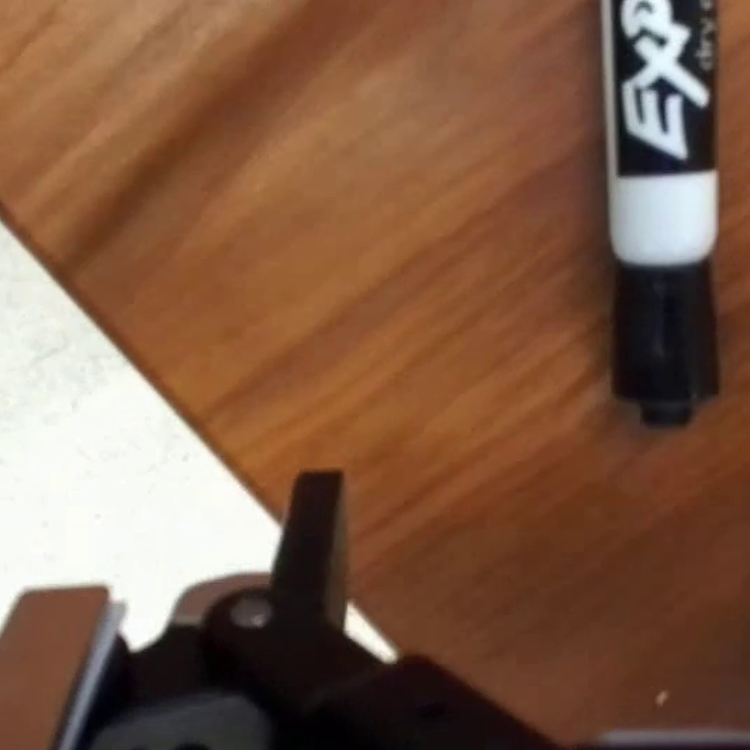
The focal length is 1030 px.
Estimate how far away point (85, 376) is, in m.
0.989
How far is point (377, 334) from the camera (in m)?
0.181
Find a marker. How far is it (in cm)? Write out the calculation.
Position in the image: (677, 159)
Edge pixels: (607, 151), (716, 150)
Apparent size = sqrt((716 - 607)^2 + (151 - 150)^2) = 109 px
Actual size ≈ 1.7 cm
Depth = focal length * actual size / apparent size = 1030 * 1.7 / 109 = 16.1 cm
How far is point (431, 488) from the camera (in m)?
0.188
